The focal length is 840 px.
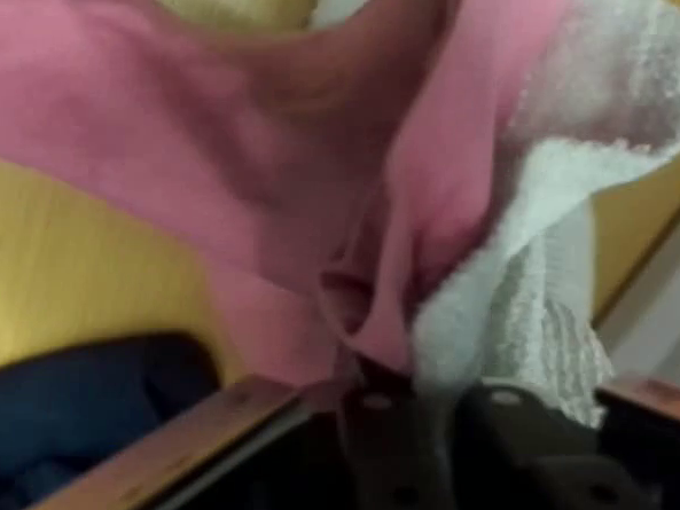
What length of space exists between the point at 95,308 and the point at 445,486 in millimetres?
280

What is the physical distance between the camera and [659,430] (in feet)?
0.402

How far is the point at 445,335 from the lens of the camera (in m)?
0.142

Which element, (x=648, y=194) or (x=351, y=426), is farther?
(x=648, y=194)

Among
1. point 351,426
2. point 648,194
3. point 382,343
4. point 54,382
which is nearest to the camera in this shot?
point 351,426

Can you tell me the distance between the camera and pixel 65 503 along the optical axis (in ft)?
0.320

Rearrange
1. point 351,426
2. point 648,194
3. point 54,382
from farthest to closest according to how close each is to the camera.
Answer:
point 648,194 > point 54,382 > point 351,426

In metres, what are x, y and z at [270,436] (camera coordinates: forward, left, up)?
(0.114, 0.010, -0.025)

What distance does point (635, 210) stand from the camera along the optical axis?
16.14 inches

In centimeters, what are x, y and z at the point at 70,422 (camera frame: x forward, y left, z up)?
(34.3, 11.3, -7.1)

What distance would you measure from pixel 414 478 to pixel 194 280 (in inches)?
10.74

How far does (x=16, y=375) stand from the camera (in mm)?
343

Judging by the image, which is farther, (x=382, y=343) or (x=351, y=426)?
(x=382, y=343)

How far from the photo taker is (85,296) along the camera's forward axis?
35.3 centimetres

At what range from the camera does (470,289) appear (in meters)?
0.144

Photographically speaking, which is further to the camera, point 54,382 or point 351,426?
point 54,382

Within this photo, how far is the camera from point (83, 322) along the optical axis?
355 millimetres

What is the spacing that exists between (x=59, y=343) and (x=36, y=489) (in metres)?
0.064

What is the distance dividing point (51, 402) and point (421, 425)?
25.9 cm

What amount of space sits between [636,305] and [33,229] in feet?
0.895

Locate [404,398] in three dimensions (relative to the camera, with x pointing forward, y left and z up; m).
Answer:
(0.132, -0.010, -0.022)

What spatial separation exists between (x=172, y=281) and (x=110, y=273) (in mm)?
27

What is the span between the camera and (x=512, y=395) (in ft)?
0.436
